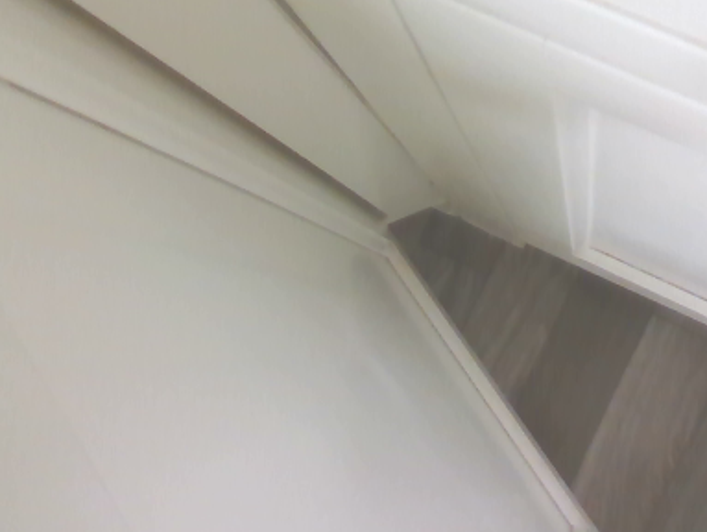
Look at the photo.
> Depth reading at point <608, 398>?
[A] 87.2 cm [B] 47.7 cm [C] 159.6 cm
A
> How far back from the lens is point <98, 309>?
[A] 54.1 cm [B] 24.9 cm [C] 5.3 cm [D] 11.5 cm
B
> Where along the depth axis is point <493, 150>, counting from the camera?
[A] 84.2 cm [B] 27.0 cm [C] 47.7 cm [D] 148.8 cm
C
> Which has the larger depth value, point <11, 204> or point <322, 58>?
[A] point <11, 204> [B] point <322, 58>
B
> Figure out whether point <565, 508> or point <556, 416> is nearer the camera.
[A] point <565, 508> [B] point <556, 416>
A
